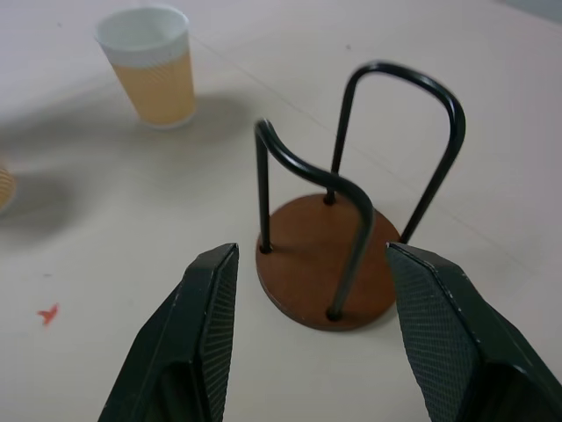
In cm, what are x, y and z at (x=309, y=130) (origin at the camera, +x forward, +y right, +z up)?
(32.5, 3.1, 7.6)

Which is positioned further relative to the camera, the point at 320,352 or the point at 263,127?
the point at 320,352

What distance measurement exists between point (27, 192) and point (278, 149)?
25.8 cm

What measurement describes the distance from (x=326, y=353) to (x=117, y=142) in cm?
25.7

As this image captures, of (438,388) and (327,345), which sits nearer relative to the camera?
(438,388)

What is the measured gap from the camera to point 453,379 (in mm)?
67

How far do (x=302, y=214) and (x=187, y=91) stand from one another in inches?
6.15

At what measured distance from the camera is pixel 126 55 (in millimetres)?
265

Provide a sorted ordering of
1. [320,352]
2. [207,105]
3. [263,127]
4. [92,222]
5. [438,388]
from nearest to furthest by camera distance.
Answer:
[438,388]
[263,127]
[320,352]
[92,222]
[207,105]

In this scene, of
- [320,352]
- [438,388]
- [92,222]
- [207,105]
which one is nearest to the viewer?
[438,388]

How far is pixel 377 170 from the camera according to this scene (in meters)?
0.292

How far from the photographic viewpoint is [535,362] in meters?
0.060

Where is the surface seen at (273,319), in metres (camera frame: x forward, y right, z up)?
(0.217, -0.002, -0.068)

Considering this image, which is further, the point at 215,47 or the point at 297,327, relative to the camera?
the point at 215,47

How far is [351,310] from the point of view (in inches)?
8.42

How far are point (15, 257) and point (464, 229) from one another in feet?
1.089

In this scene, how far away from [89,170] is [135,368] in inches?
11.04

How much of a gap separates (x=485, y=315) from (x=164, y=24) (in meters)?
0.330

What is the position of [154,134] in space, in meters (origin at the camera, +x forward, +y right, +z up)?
(0.323, -0.115, 0.072)

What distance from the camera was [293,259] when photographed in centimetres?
23.6

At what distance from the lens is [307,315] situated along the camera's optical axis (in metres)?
0.212

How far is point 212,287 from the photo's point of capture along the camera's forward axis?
0.239 ft

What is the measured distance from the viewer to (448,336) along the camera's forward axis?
6.8 cm
